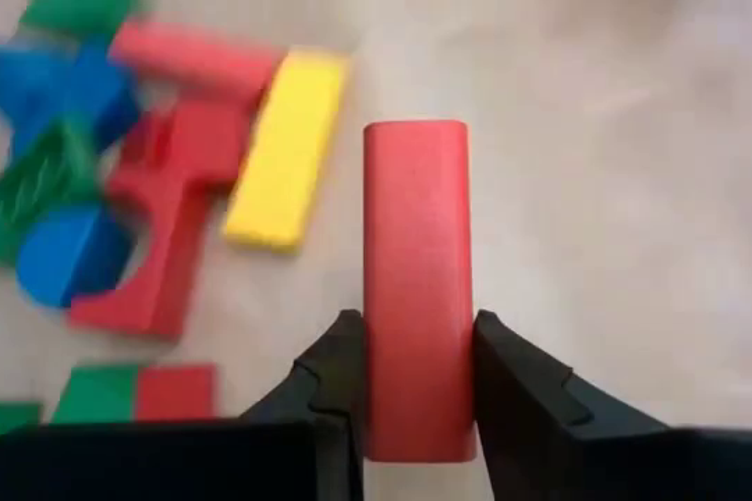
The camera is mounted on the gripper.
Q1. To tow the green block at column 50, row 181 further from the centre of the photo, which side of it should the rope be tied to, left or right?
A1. left

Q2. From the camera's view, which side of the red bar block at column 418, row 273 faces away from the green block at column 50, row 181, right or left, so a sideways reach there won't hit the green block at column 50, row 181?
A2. right

